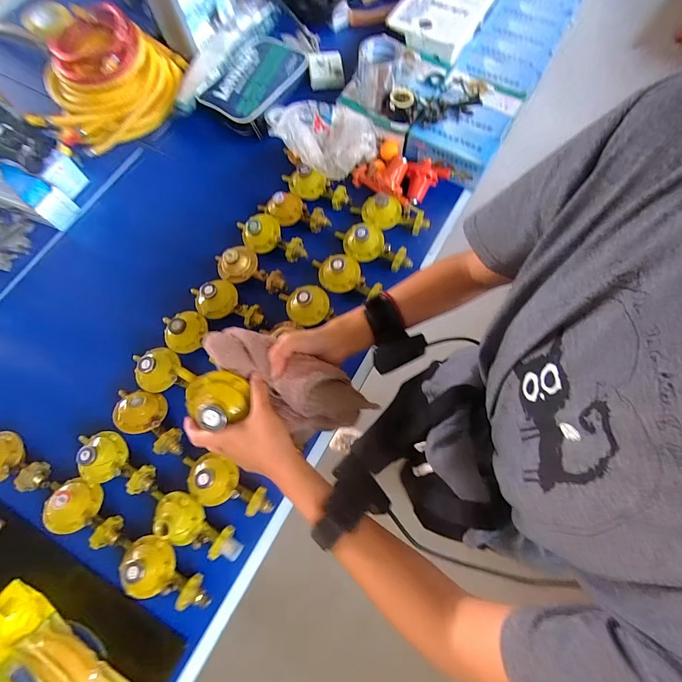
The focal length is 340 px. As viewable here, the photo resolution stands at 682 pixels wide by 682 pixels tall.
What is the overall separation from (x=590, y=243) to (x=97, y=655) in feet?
2.647

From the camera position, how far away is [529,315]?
0.878 ft

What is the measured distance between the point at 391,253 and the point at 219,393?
0.456 metres

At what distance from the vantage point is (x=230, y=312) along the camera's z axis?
65.8cm

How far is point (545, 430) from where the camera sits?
242mm

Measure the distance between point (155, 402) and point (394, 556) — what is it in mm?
497

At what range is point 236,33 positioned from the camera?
85.6cm

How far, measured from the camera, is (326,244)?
29.23 inches

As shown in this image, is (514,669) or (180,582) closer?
(514,669)

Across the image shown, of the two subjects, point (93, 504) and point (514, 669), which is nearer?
point (514, 669)

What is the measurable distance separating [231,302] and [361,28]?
3.076ft

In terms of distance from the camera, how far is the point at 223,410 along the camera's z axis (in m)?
0.374

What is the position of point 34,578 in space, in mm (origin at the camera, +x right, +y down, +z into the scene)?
(-551, 426, 601)

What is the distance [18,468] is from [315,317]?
0.573 meters

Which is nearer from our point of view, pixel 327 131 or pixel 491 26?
pixel 327 131

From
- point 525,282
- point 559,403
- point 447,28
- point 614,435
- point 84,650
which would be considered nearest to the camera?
point 614,435

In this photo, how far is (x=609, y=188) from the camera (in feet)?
0.676

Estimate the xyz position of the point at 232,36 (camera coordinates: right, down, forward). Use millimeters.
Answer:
(-276, -771, 849)

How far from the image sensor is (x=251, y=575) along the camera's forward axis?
0.531 metres

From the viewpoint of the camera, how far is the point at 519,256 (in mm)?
308

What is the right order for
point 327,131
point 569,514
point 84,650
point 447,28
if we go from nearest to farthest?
point 569,514 < point 84,650 < point 327,131 < point 447,28

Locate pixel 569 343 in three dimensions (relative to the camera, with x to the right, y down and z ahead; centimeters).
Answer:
(15.3, 0.2, 22.5)

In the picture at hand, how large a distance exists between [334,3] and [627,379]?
1180mm
